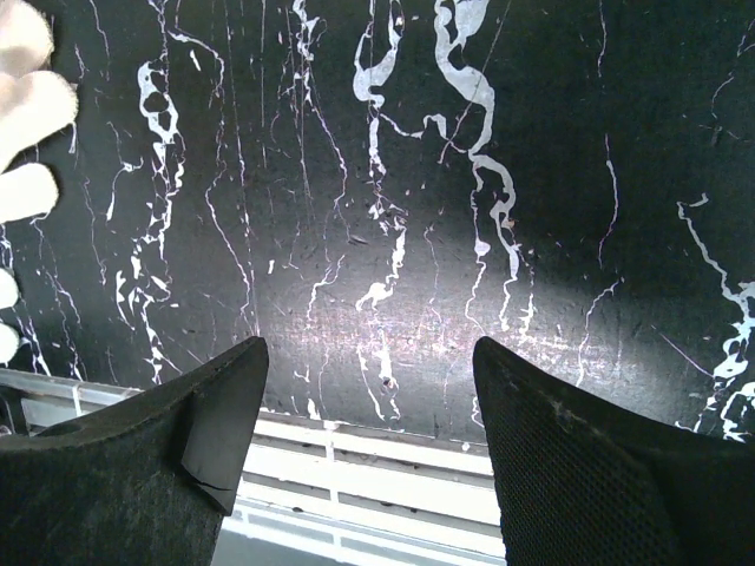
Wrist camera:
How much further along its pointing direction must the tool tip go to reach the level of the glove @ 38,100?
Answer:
around 18.1 cm
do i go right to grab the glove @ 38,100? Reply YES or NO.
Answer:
NO
